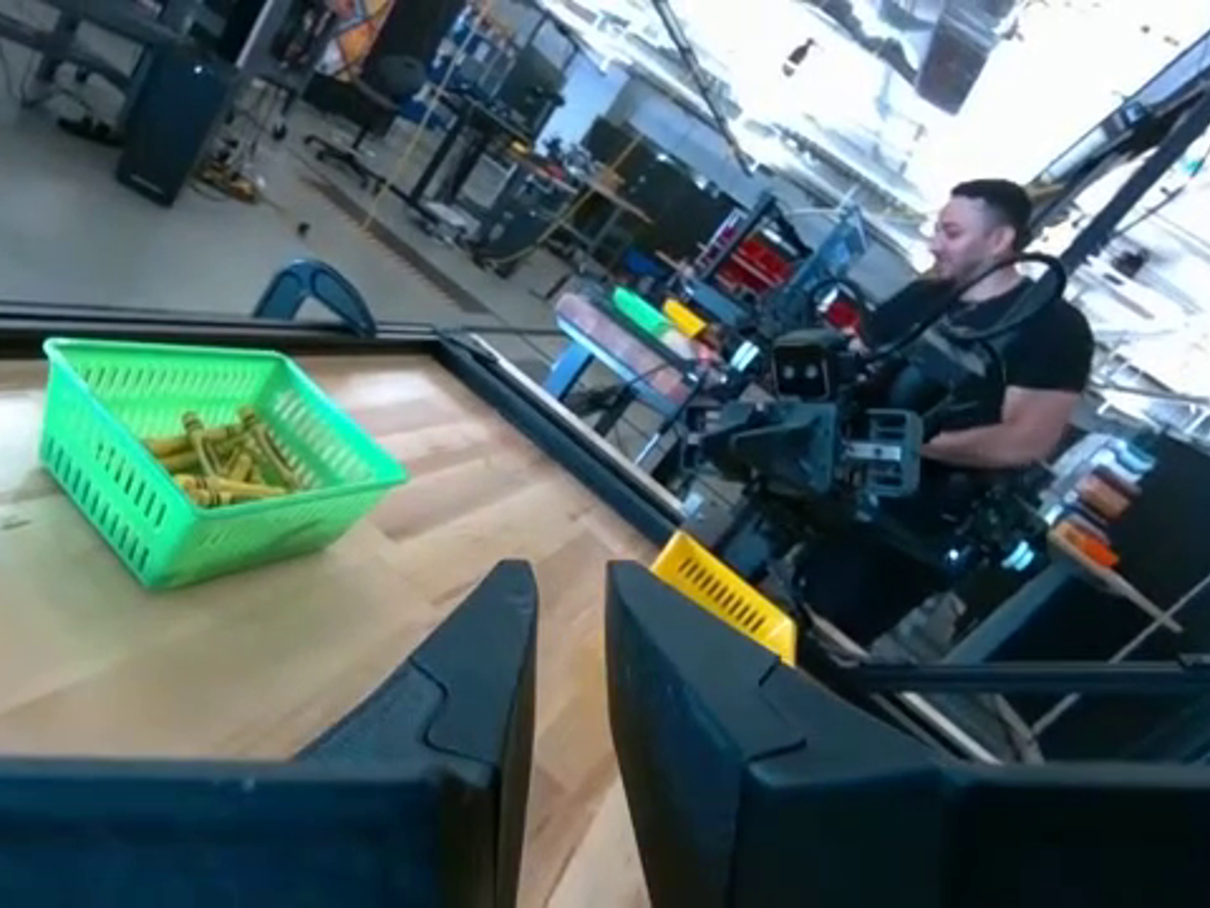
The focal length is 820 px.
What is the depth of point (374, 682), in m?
0.380
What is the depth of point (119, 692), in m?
0.293
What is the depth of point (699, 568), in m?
0.639
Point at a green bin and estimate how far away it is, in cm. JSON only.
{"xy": [124, 387], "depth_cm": 38.3}
